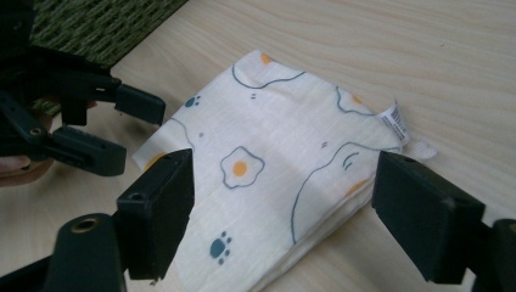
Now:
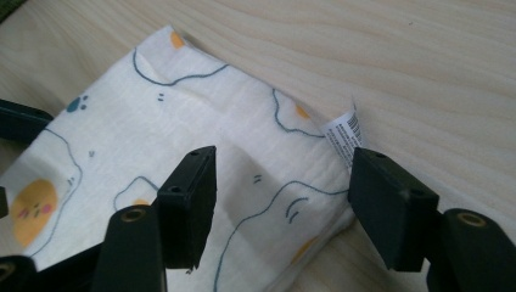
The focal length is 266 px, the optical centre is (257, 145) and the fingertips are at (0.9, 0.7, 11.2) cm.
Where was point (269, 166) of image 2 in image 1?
[332, 135]
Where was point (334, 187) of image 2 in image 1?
[379, 145]
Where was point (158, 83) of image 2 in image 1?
[251, 87]
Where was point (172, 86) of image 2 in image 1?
[262, 89]
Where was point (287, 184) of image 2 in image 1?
[344, 145]
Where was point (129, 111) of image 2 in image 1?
[229, 106]
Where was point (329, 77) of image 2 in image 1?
[376, 84]
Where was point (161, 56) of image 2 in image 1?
[254, 69]
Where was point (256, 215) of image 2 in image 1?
[323, 167]
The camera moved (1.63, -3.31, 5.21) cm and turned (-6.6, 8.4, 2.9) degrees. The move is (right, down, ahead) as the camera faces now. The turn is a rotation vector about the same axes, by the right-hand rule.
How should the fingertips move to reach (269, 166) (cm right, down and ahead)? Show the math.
Match in image 1: (332, 135)
Lens distortion: small
Without the rotation = (332, 135) rotated by (6.6, -8.4, -2.9) degrees = (291, 102)
Shift in y = 102 - 166 = -64 px
Pixels from centre = 102 - 145 = -43 px
Depth = (focal length * move down - pixels from centre * move ahead) / shift = (266 * (-3.31) - (-43) * 5.21) / (-64) = (-880.46 - (-224.03)) / (-64) = -656.43 / (-64) = 10.3 cm
Right of the camera = (x - centre x) * depth / focal length = (269 - 257) * 10.3 / 266 = 0.5 cm
Down from the camera = (y - centre y) * depth / focal length = (166 - 145) * 10.3 / 266 = 0.8 cm
From the fingertips = (right, down, depth) - fingertips = (0.5, 0.8, 10.3) - (0.9, 0.7, 11.2) = (-0.4, 0.1, -0.9) cm
Is that point where the fingertips would close? yes
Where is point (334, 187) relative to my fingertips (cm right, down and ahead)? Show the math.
Match in image 1: (379, 145)
Lens distortion: small
Without the rotation = (379, 145) rotated by (6.6, -8.4, -2.9) degrees = (334, 110)
Shift in y = 110 - 187 = -77 px
Pixels from centre = 110 - 145 = -35 px
Depth = (focal length * move down - pixels from centre * move ahead) / shift = (266 * (-3.31) - (-35) * 5.21) / (-77) = (-880.46 - (-182.35)) / (-77) = -698.11 / (-77) = 9.1 cm
Right of the camera = (x - centre x) * depth / focal length = (334 - 257) * 9.1 / 266 = 2.6 cm
Down from the camera = (y - centre y) * depth / focal length = (187 - 145) * 9.1 / 266 = 1.4 cm
From the fingertips = (right, down, depth) - fingertips = (2.6, 1.4, 9.1) - (0.9, 0.7, 11.2) = (1.7, 0.7, -2.1) cm
Is that point where the fingertips would close? yes
